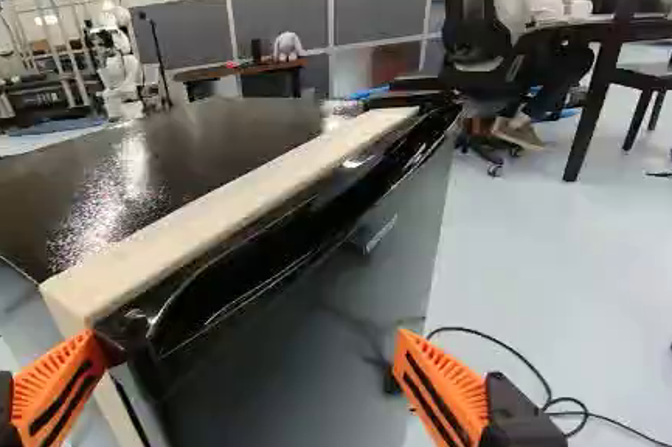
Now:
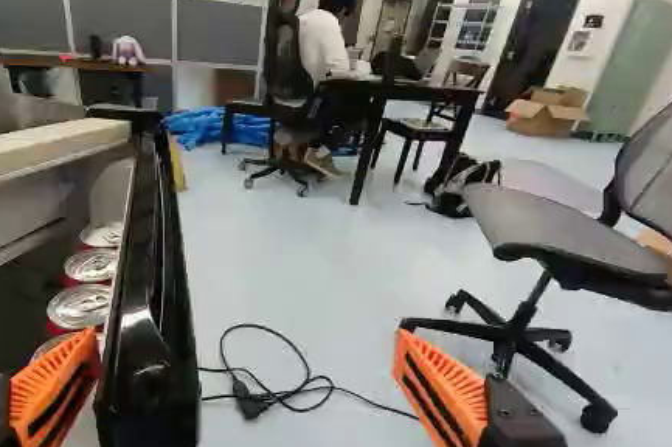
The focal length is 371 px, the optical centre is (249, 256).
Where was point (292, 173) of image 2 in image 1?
[478, 149]
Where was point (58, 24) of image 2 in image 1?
[223, 34]
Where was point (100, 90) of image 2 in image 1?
[262, 91]
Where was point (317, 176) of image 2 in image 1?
[511, 150]
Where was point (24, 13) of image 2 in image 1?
[195, 31]
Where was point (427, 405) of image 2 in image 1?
on the gripper
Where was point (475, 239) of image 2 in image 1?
out of view
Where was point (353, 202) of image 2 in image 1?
[568, 178]
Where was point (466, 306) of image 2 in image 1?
out of view
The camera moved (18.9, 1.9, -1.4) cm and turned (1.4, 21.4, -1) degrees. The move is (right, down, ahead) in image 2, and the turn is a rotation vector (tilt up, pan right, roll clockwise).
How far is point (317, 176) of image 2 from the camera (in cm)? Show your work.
Same point in image 1: (511, 150)
Lens distortion: small
Corrected for the turn = (511, 150) rotated by (-1.4, -21.4, 1) degrees = (341, 179)
Parallax in x = 341 - 317 = 24 px
Pixels from centre = 341 - 249 = 92 px
Depth = (focal length * move right - pixels from centre * move ahead) / parallax = (371 * 18.9 - 92 * (-1.4)) / 24 = (7011.9 - (-128.8)) / 24 = 7140.7 / 24 = 297.5 cm
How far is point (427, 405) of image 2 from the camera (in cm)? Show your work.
Same point in image 1: it moves with the camera, so can't triangulate
Estimated depth: about 14.9 cm
